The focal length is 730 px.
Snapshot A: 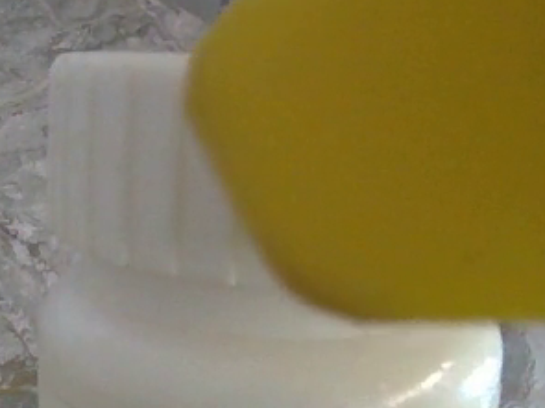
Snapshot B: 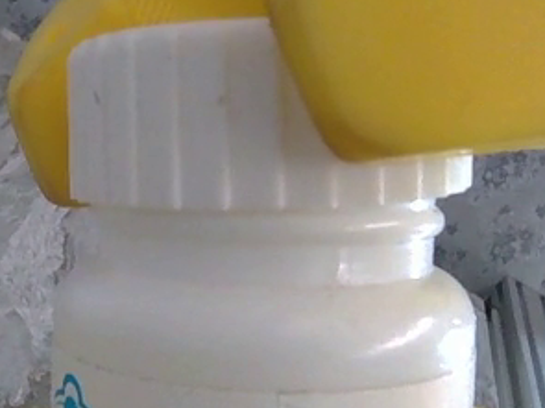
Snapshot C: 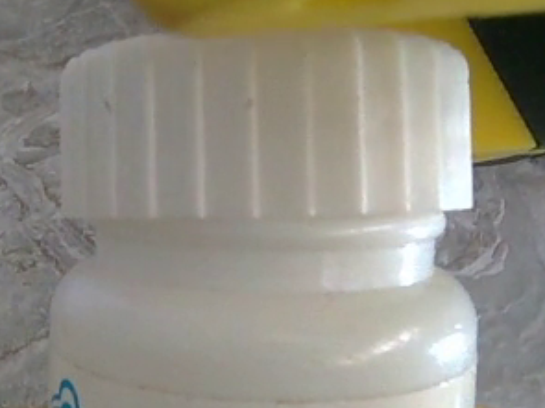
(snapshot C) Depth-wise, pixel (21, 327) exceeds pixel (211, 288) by 12 inches.
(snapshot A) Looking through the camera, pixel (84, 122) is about 2 inches away.
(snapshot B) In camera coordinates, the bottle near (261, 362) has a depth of 2 inches.
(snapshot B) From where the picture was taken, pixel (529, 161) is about 27 inches away.
